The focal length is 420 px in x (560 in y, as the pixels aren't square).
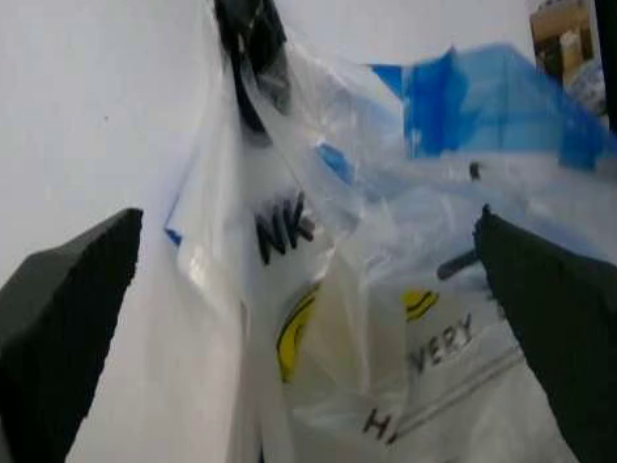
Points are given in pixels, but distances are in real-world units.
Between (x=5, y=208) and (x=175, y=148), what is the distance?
12.5 cm

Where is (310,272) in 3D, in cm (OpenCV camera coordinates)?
(0.1, 2.9, 40.2)

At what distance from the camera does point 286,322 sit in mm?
393

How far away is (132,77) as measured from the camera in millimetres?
318

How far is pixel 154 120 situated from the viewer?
0.33m

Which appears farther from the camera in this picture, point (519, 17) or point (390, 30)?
point (519, 17)

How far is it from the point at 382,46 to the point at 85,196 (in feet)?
1.09

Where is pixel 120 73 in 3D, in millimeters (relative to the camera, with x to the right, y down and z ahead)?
(-144, -90, 312)

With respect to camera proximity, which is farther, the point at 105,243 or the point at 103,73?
the point at 103,73

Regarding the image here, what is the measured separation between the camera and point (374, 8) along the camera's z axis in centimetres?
47.2

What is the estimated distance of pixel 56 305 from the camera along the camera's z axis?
8.1 centimetres

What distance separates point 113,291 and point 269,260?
0.28m

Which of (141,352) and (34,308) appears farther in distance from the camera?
(141,352)

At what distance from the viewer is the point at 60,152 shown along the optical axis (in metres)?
0.29

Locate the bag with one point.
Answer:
(378,300)

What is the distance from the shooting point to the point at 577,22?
2.10m

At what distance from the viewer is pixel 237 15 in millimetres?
335

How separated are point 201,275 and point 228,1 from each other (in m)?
0.17
